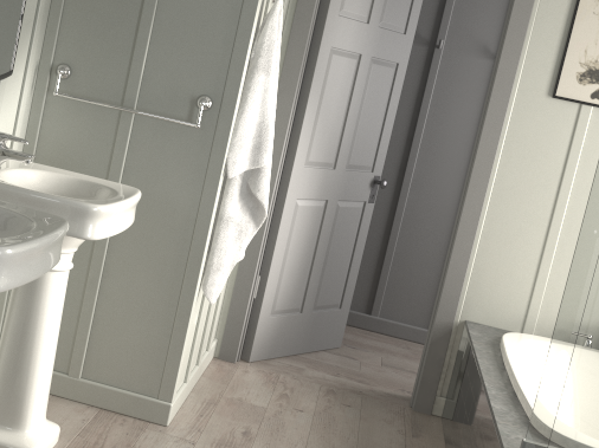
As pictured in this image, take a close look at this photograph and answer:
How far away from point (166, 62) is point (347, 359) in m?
2.25

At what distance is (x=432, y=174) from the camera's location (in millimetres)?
6064

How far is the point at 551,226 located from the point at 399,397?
1.07 m

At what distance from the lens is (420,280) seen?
6152 millimetres

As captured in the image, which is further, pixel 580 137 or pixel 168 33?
pixel 580 137

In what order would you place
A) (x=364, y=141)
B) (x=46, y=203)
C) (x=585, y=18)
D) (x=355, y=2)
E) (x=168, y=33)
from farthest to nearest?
(x=364, y=141) > (x=355, y=2) > (x=585, y=18) > (x=168, y=33) > (x=46, y=203)

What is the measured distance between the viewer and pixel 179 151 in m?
3.81

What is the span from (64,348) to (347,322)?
253 centimetres

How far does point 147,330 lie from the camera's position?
391 cm

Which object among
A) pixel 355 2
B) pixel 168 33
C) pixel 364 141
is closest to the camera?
pixel 168 33

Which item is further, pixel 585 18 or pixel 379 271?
pixel 379 271

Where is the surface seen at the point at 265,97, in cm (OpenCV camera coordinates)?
(-13, -47, 387)

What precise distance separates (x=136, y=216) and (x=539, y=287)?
75.6 inches

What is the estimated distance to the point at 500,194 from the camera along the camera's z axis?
15.6 feet

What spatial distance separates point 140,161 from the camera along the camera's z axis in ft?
12.6

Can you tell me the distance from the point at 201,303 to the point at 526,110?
1685mm

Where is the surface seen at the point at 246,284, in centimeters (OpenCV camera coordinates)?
(-25, 28, 488)

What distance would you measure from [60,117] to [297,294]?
1771 millimetres

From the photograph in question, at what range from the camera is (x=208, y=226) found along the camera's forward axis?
383 cm

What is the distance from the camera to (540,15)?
463cm

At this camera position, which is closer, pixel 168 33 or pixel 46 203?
pixel 46 203

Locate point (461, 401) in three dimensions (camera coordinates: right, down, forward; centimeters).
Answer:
(64, 71, 436)

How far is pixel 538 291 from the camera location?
478 centimetres
